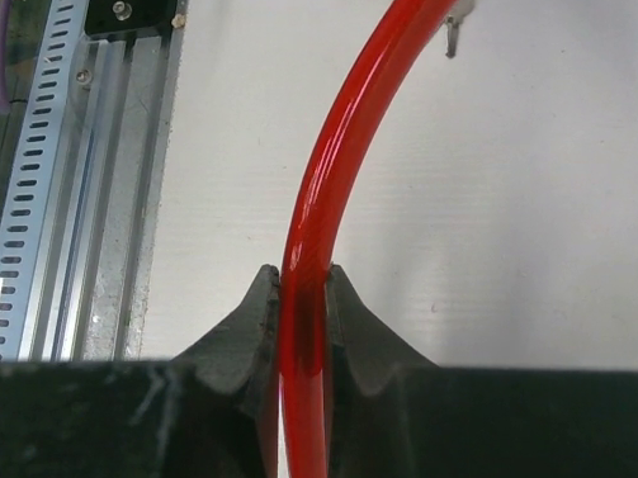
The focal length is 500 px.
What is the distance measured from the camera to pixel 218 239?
29.3 cm

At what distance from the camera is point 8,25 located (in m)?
0.389

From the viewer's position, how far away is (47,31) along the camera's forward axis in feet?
1.227

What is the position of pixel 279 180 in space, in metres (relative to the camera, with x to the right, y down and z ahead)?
(-0.023, -0.035, 0.291)

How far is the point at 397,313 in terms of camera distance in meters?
0.258

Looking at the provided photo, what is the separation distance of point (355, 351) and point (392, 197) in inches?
7.72

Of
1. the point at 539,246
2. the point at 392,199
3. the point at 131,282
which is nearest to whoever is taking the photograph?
the point at 539,246

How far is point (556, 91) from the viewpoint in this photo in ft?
0.860

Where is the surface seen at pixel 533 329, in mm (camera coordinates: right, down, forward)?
(103, 43, 241)

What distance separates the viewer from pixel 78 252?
320mm

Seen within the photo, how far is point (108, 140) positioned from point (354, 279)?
0.651 ft

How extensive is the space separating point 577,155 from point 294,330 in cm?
20.1

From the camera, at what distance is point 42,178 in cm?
34.1

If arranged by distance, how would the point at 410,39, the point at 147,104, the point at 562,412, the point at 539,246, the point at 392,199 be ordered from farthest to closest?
the point at 147,104 → the point at 392,199 → the point at 539,246 → the point at 410,39 → the point at 562,412

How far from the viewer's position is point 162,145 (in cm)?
32.1

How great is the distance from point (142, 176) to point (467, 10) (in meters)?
0.226

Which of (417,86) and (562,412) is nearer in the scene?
(562,412)

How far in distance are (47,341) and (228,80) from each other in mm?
203

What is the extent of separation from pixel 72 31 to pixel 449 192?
12.11 inches

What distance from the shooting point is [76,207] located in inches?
12.91

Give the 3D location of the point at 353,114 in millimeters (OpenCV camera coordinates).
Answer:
(8, -28, 112)

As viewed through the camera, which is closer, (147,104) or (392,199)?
(392,199)

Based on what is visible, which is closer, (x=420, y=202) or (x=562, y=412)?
(x=562, y=412)
